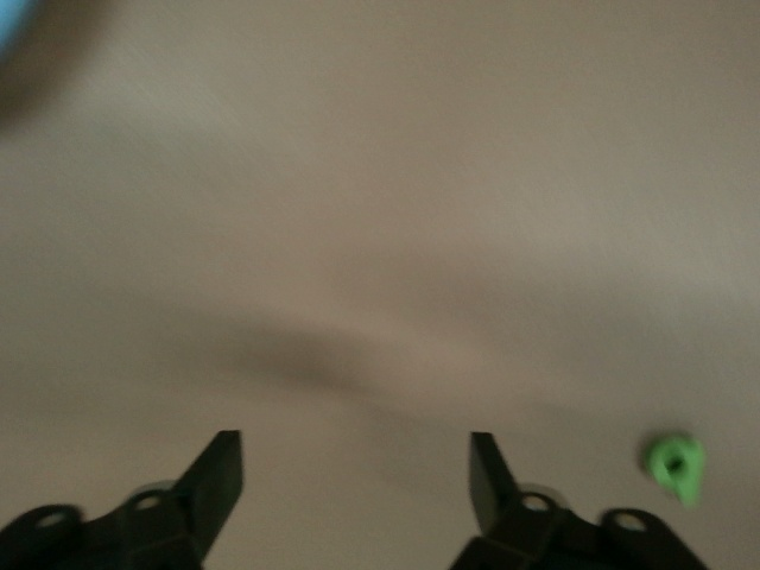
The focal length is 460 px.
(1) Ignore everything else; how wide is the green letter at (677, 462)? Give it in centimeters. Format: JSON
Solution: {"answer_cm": 2.9}
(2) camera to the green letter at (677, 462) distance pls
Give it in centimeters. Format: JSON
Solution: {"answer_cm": 23.0}
